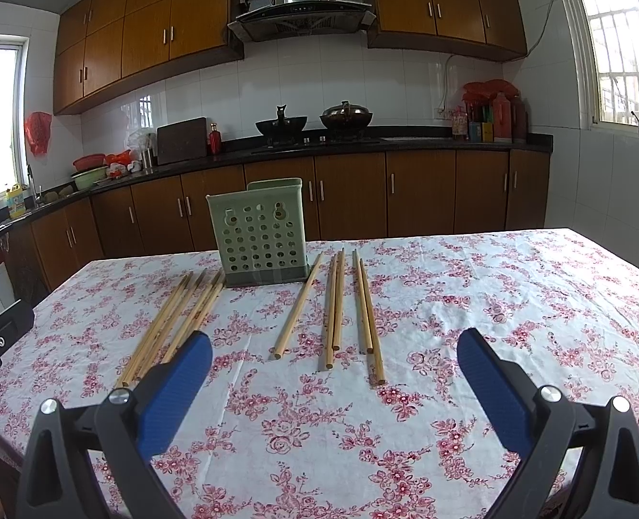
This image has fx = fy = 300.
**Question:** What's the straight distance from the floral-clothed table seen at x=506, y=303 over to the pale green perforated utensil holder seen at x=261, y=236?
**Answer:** 34.0 cm

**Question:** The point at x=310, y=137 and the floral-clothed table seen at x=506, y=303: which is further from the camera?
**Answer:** the point at x=310, y=137

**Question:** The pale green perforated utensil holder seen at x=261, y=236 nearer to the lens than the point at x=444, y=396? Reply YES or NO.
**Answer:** NO

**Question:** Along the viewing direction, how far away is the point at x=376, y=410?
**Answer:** 21.7 cm

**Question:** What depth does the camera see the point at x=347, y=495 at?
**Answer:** 15.0 cm

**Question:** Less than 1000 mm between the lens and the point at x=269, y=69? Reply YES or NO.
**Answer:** NO

